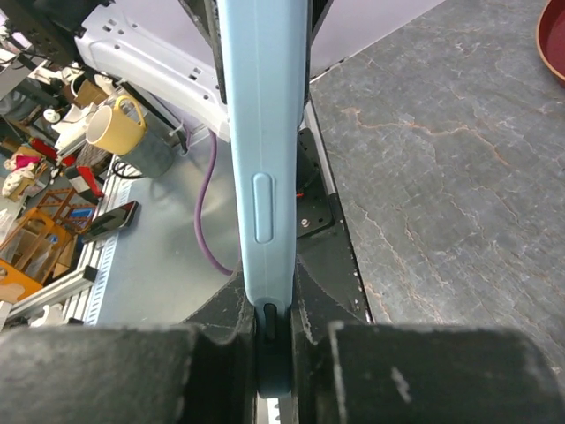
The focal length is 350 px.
Operator: For my depth test, please say which of point <234, 264> and the side button at <263, 208> is the farther object. Return JSON.
Robot: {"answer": "point <234, 264>"}
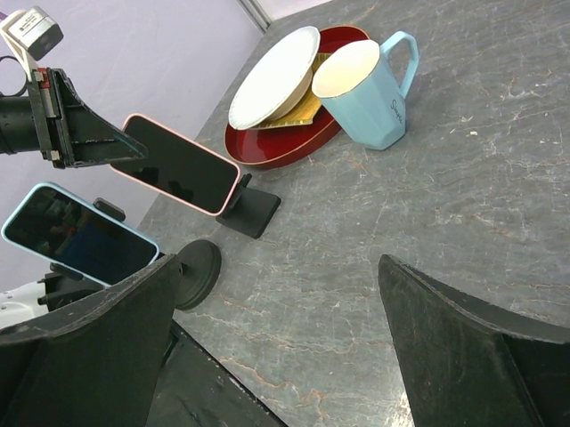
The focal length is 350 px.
Operator: For my depth test, please say which of point <44, 193> and the pink phone at <178, 164> is the farther object. Return JSON.
Robot: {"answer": "pink phone at <178, 164>"}
